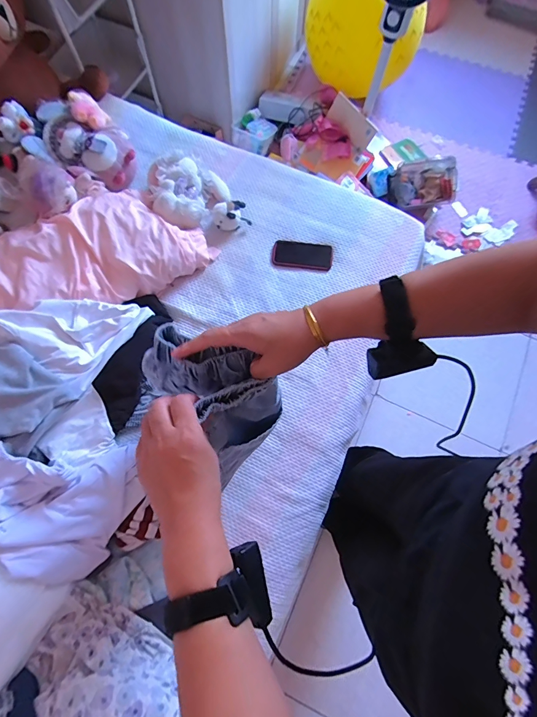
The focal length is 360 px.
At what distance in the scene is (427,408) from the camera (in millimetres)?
1421

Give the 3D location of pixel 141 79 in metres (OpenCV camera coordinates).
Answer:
(-0.587, -1.290, 1.661)

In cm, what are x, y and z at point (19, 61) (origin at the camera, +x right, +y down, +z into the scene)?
(-76.8, -91.4, 110.7)

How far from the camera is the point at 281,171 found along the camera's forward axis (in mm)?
1186

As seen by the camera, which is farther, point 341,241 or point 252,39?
point 252,39

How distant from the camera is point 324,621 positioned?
127.3cm

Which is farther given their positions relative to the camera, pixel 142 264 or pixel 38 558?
pixel 142 264

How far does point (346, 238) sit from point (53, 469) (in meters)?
0.975

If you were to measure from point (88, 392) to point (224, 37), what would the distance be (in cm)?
143.9

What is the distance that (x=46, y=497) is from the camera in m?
0.791

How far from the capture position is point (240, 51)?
1487mm

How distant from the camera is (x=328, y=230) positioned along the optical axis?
3.629 feet

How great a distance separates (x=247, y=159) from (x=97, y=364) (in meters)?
0.830

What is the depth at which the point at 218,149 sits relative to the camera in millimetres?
1233

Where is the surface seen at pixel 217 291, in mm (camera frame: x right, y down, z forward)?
(-149, -195, 1041)

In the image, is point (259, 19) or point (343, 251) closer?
point (343, 251)

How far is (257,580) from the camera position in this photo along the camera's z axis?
35.1 centimetres

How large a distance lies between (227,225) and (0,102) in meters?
0.781

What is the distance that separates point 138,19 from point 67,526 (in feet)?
6.025

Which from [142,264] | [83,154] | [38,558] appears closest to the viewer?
[38,558]

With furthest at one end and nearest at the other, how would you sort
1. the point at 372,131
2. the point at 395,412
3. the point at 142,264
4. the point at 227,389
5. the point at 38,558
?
1. the point at 372,131
2. the point at 395,412
3. the point at 142,264
4. the point at 38,558
5. the point at 227,389

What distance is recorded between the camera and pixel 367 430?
142.7cm

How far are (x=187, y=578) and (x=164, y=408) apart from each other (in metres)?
0.155
